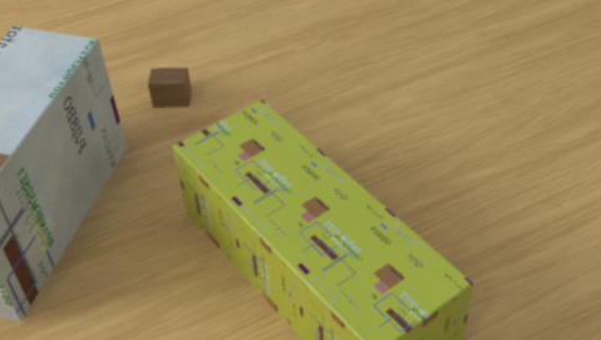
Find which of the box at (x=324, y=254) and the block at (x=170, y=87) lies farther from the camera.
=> the block
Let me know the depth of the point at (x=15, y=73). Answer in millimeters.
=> 518 mm
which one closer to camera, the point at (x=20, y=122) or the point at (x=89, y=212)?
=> the point at (x=20, y=122)
